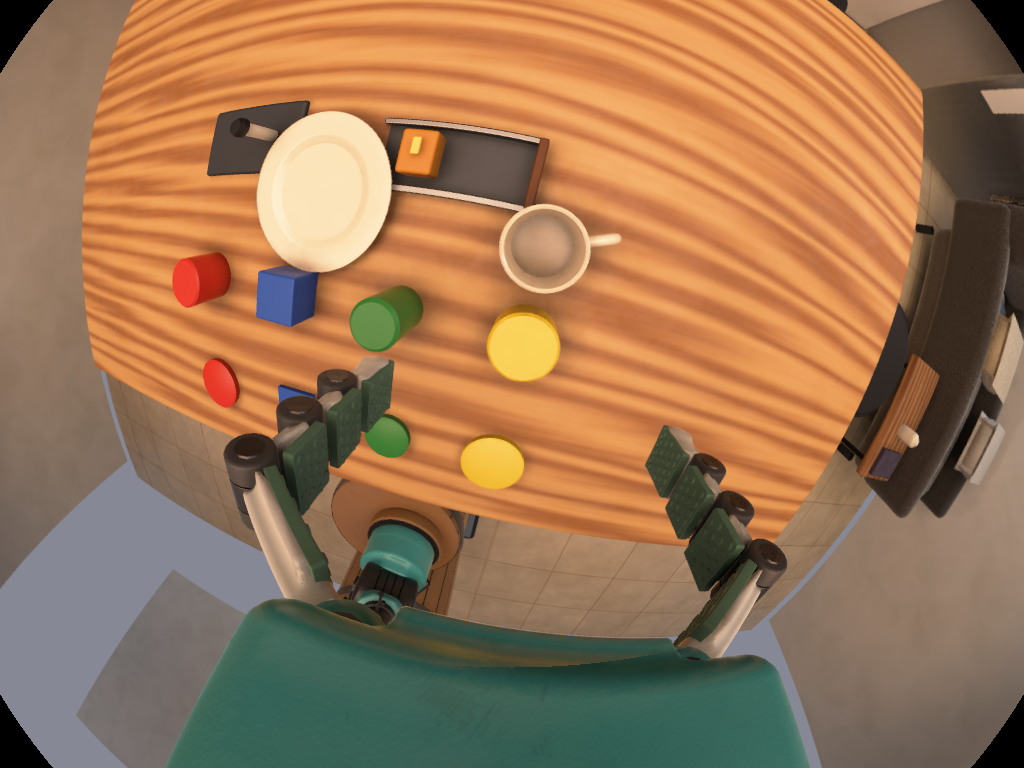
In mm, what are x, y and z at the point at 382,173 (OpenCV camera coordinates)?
(-140, -227, 327)

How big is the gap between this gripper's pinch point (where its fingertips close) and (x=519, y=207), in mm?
279

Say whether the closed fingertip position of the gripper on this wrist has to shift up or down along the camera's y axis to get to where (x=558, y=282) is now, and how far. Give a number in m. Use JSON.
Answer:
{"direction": "up", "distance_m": 0.110}

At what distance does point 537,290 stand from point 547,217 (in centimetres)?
10.3

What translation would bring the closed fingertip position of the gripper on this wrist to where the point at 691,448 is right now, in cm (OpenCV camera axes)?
(6.5, 1.2, -2.0)

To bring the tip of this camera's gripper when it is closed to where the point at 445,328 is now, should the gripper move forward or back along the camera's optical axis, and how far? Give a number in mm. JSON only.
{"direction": "forward", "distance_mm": 267}

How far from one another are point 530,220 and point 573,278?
100mm

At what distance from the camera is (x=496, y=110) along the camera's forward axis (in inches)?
12.28

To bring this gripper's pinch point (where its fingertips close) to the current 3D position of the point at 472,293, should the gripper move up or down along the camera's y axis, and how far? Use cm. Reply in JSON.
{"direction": "up", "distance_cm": 11.6}

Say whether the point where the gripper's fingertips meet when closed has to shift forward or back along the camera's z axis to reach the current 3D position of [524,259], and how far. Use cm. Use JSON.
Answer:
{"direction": "forward", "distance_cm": 22.4}

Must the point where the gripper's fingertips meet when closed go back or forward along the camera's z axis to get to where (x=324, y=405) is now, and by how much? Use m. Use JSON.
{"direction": "back", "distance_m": 0.049}

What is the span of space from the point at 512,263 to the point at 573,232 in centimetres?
7.1

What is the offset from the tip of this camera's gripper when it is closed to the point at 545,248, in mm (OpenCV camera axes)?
(29, -159, 218)

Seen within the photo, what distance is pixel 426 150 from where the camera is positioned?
0.305m

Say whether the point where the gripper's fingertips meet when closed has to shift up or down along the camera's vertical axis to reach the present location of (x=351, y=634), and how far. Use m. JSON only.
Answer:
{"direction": "down", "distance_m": 0.016}

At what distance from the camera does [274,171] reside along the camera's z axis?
0.323 m

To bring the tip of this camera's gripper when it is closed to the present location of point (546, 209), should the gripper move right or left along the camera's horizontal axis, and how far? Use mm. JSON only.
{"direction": "right", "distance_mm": 24}

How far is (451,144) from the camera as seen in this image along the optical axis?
0.330m

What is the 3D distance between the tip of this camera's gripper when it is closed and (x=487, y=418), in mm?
315

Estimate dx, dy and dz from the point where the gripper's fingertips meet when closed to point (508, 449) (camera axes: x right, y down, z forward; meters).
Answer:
(-0.011, 0.071, 0.313)
